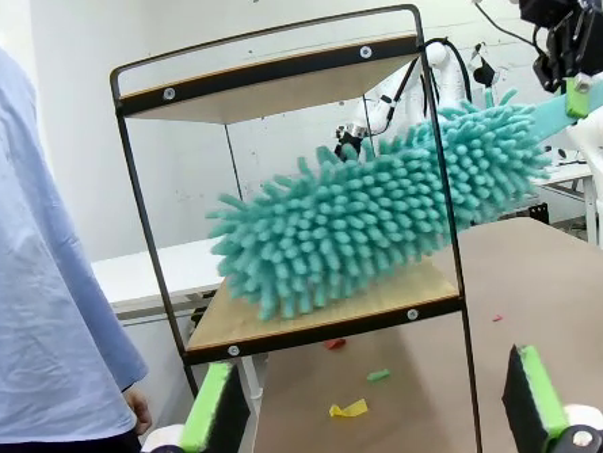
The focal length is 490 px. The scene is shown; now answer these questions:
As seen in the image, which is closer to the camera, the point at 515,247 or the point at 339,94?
the point at 339,94

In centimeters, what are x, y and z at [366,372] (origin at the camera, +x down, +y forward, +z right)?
(17.5, 57.0, 7.6)

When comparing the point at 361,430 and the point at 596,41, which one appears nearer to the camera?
the point at 596,41

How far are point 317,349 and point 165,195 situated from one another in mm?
2789

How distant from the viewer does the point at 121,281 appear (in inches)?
53.08

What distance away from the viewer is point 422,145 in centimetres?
36.3

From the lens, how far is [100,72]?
2.481m

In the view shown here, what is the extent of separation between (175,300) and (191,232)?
2.535 metres

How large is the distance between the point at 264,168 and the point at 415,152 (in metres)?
3.299

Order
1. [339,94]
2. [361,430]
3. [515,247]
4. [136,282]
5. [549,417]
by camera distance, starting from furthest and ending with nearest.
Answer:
1. [136,282]
2. [515,247]
3. [361,430]
4. [339,94]
5. [549,417]

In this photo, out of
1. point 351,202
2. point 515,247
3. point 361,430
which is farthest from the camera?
point 515,247

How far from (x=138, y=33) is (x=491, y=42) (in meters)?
2.698

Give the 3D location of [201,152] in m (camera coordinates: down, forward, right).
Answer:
(-0.542, 3.567, -0.745)

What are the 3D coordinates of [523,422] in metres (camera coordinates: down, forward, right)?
(0.050, 0.109, 0.055)

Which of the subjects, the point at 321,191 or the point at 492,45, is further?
the point at 492,45

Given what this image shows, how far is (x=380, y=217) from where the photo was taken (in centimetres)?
34.9

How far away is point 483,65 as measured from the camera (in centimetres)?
237.1

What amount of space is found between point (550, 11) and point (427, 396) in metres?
0.423

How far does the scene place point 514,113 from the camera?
38.4 centimetres

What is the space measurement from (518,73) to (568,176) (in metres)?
2.066

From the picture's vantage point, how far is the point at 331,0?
11.403 ft

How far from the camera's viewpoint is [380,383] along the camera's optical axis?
1.762 feet

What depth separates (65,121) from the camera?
6.604 ft
